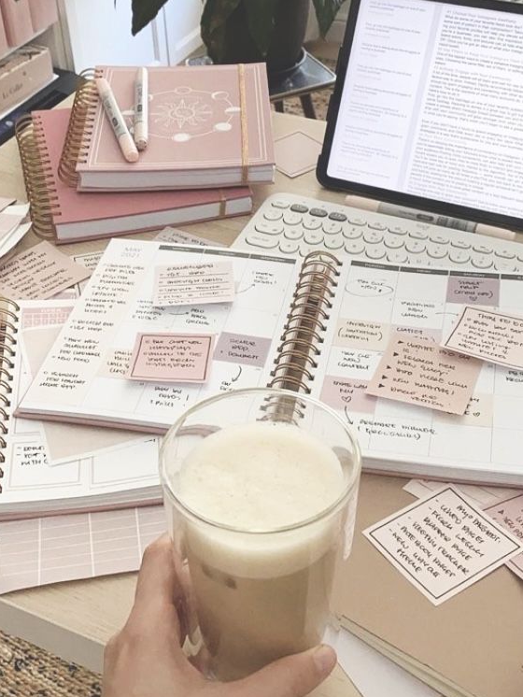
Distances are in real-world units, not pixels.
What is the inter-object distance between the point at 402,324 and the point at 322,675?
337mm

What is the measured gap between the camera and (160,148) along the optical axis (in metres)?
0.95

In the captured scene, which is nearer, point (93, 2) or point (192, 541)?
point (192, 541)

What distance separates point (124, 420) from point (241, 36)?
882 mm

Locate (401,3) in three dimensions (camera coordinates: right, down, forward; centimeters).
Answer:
(15, -36, 90)

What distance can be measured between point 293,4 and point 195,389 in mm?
964

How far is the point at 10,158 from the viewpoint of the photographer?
1.06 m

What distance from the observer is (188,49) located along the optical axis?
270cm

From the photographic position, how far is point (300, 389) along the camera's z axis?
687mm

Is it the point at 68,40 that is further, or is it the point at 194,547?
the point at 68,40

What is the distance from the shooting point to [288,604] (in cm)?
49

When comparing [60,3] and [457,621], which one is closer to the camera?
[457,621]

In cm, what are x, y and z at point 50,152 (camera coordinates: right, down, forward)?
(-24, -23, 99)

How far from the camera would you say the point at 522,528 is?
597 mm

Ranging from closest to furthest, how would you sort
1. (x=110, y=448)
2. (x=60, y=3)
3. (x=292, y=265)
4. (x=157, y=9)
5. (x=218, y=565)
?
(x=218, y=565)
(x=110, y=448)
(x=292, y=265)
(x=157, y=9)
(x=60, y=3)

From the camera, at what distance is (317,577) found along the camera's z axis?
0.49m

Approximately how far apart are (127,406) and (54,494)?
93 mm

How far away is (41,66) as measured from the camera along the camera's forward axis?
1.91 m

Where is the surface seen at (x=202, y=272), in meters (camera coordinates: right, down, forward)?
(-0.06, -0.07, 0.80)

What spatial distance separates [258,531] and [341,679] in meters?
0.16

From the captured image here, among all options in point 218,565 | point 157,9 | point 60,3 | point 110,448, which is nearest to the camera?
point 218,565

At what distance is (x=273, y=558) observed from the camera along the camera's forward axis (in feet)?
1.49

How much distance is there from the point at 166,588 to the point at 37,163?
61 cm
